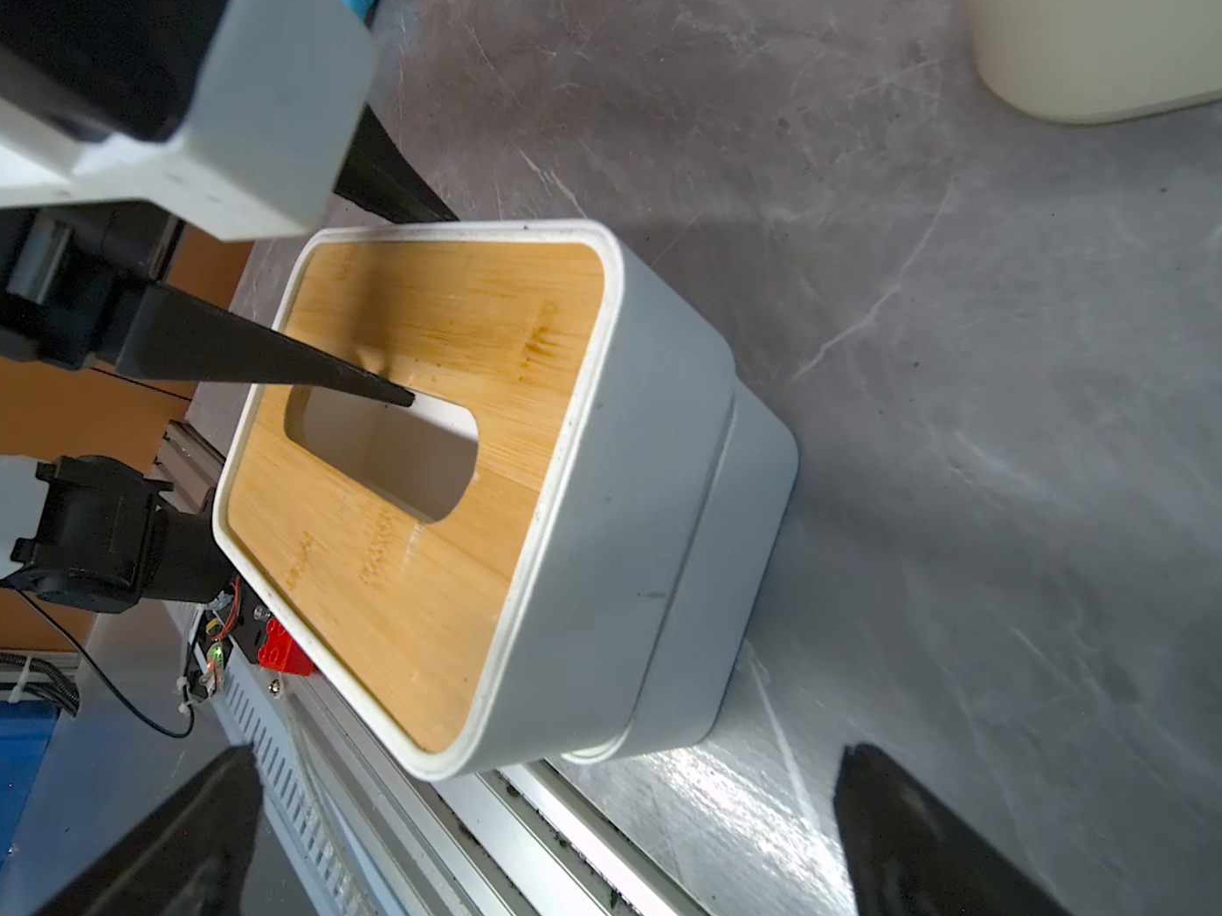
the bamboo-lidded tissue box at (506, 548) real-world length: 208 mm
